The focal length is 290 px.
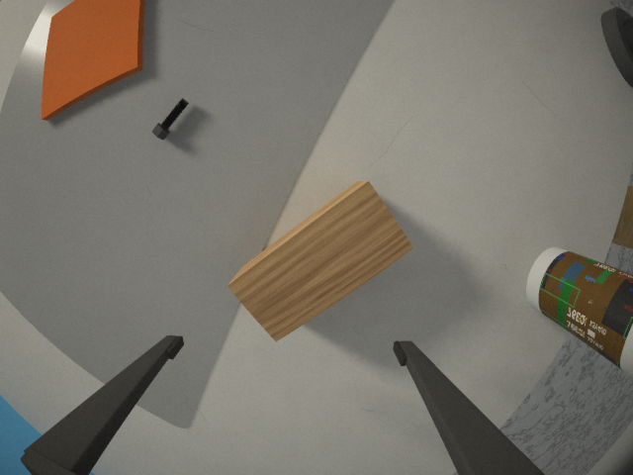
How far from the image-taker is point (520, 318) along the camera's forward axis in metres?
0.17

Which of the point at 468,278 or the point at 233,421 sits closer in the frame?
the point at 468,278

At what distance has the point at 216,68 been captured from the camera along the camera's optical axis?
0.463 feet

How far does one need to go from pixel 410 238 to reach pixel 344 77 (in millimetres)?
101

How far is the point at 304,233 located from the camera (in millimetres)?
127

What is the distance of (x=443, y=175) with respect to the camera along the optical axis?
0.15 m

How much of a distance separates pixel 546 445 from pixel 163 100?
249.1 centimetres

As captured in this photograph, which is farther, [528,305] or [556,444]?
[556,444]

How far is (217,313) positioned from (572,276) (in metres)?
0.23

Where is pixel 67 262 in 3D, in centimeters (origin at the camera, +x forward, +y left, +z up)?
(16.4, 19.4, -2.0)

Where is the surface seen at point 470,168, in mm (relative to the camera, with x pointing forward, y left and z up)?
(154, -94, 42)

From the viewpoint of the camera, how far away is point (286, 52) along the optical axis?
0.14m

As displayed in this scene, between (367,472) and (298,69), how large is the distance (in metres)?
0.33

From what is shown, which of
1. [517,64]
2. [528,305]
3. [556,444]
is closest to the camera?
[517,64]

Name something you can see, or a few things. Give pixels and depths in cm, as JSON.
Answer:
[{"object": "bottle", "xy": [586, 302], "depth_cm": 11.0}, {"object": "bolt", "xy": [171, 119], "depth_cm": 14.1}, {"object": "block", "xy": [320, 260], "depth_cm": 12.9}, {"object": "tile", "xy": [90, 50], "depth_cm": 12.7}]

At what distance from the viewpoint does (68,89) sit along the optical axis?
0.13 metres

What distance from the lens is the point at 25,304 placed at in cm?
17.3

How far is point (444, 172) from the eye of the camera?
15.5 cm
